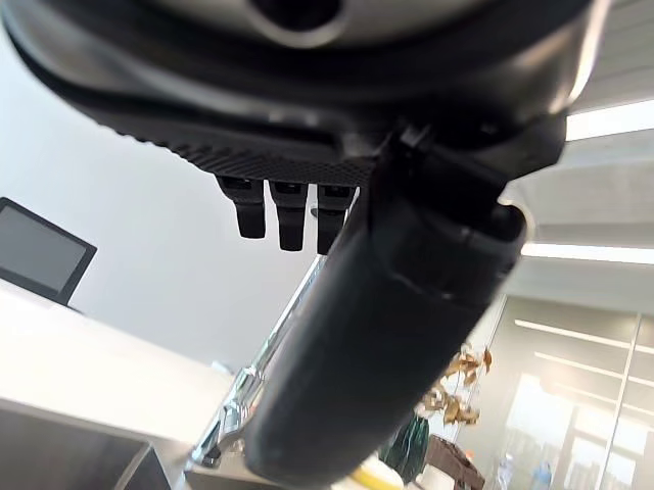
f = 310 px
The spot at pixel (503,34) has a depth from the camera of 4.4 cm.
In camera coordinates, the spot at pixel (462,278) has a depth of 5.6 cm.
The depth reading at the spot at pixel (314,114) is 5.4 cm.
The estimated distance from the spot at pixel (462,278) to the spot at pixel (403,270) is 1.1 cm.
